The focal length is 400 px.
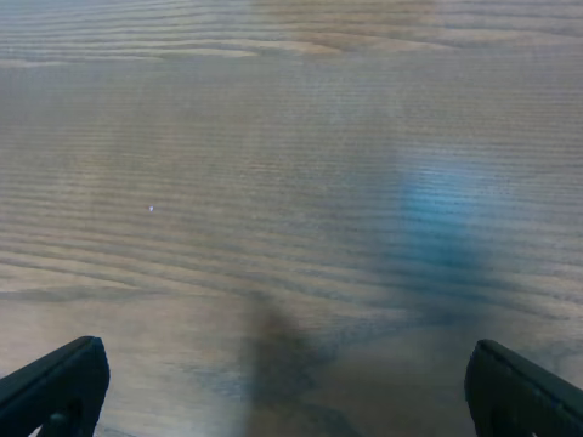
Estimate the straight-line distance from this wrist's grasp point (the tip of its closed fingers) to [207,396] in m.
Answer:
0.10

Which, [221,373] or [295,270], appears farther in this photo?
[295,270]

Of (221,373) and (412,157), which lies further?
(412,157)

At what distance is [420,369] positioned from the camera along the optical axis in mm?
168

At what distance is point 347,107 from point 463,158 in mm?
75

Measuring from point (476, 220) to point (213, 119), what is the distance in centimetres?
16.8

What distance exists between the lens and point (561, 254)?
184mm

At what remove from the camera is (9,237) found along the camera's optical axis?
0.762ft

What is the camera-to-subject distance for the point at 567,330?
16.8 centimetres

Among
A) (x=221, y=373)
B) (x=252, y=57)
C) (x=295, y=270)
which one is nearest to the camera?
(x=221, y=373)

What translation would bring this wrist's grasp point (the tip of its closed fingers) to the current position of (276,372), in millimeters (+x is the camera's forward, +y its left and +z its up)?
(80, 4, -34)

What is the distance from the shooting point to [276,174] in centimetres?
22.9

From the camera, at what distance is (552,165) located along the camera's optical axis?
0.681 ft

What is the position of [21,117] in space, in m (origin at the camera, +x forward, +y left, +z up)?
(0.286, 0.201, 0.075)

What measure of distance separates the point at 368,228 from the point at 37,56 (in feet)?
1.02

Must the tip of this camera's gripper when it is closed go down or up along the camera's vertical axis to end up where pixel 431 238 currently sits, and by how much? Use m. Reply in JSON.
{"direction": "up", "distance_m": 0.024}

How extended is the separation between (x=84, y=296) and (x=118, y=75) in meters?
0.17

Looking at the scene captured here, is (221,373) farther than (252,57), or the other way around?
(252,57)

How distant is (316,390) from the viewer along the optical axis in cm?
16.9

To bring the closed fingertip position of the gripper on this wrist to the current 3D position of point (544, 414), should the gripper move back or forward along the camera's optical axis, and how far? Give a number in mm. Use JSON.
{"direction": "back", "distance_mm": 26}

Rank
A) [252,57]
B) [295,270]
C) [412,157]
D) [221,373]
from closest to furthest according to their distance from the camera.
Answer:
[221,373], [295,270], [412,157], [252,57]

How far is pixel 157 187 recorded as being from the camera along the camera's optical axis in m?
0.24

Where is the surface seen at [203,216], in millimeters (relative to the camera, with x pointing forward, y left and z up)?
(221, 49, 1)

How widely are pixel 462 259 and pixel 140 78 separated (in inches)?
9.84

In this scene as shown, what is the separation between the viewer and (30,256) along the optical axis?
0.22 m

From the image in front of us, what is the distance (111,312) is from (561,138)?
256mm

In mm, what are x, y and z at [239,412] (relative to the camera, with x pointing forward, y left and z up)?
(169, 22, -84)
